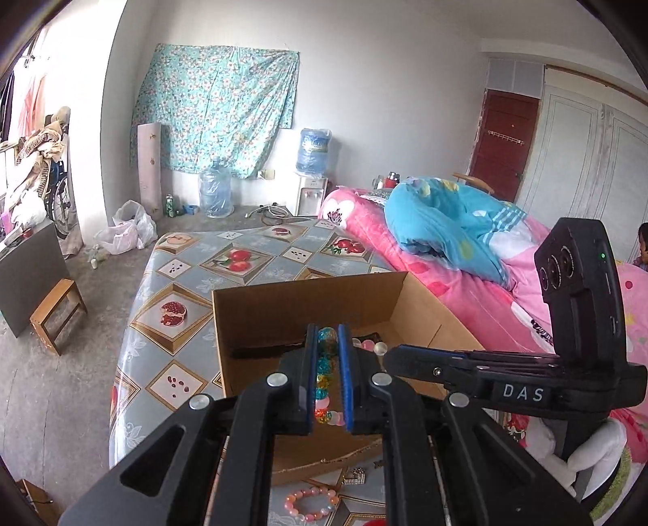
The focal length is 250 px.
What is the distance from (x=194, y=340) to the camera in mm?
333

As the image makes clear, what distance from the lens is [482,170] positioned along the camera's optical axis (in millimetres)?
2432

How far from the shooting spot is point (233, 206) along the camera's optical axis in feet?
6.30

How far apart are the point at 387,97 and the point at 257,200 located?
1.57 meters

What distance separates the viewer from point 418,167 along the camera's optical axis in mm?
2397

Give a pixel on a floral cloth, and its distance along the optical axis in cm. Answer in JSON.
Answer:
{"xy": [215, 109], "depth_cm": 150.7}

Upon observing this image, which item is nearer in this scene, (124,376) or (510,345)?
(124,376)

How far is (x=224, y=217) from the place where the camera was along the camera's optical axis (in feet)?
6.02

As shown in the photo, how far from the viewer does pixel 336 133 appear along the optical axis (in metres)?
1.96

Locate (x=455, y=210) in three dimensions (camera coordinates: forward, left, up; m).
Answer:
(0.727, -0.433, 0.205)

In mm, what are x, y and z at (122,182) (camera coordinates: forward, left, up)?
(1308, 1492, 669)

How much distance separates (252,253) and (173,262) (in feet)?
0.63

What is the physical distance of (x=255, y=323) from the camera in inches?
12.93

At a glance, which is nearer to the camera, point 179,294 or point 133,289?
point 179,294

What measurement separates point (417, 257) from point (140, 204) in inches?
77.48

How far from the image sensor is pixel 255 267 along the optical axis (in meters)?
0.53

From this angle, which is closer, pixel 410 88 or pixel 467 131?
pixel 410 88

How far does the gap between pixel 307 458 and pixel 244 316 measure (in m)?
0.20
